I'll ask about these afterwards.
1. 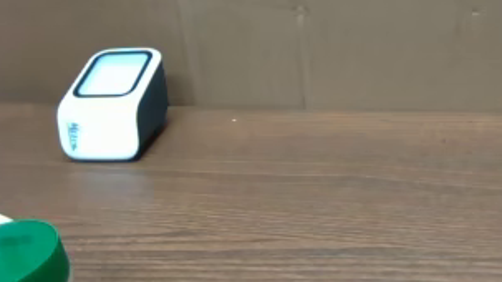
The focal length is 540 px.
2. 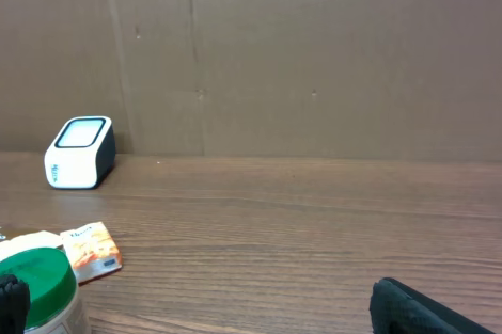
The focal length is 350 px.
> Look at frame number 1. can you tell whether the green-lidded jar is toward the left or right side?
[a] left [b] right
[a]
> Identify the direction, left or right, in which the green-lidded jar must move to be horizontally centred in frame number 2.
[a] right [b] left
[a]
